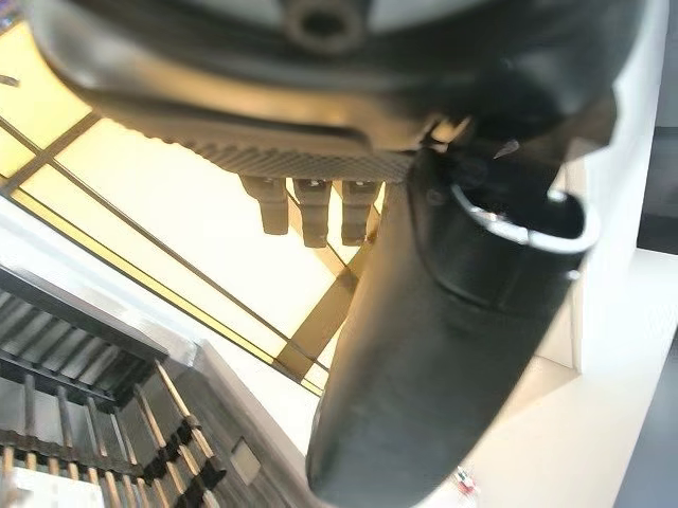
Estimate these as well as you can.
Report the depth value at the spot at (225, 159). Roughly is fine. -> ~7 cm
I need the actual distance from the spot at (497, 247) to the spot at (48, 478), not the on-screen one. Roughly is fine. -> ~36 cm
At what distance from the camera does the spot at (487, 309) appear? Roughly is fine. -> ~6 cm
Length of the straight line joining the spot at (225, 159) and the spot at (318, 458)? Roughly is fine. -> ~9 cm
